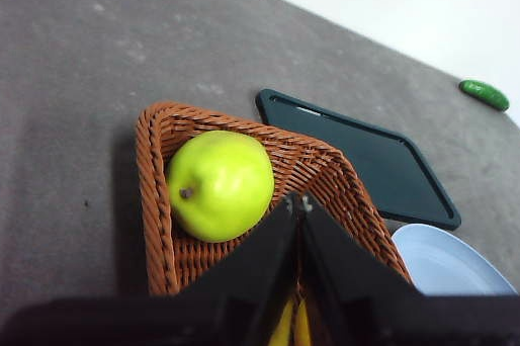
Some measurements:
1. Say someone nudges the basket at (161,206) straight toward the middle of the picture. Would it slide right or left?
right
2. After a vertical flip of this frame, where would the basket at (161,206) appear: right or left?
left
